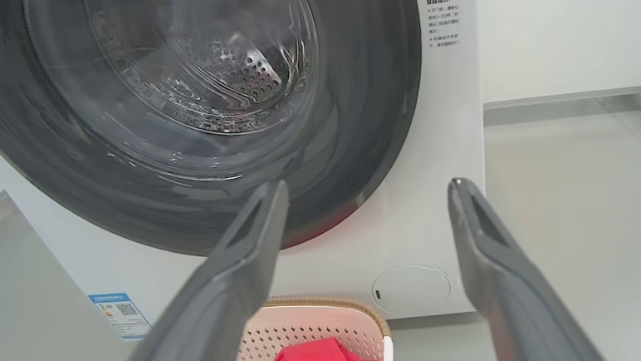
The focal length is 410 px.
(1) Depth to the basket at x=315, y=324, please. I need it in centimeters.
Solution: 55.0
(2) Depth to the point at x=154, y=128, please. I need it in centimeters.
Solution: 53.2
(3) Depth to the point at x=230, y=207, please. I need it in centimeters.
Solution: 50.1
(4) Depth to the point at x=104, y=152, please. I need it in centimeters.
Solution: 52.2
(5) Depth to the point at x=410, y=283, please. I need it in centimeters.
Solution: 57.5
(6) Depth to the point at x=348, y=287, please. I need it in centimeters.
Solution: 58.9
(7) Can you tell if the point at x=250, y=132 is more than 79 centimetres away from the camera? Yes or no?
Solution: no
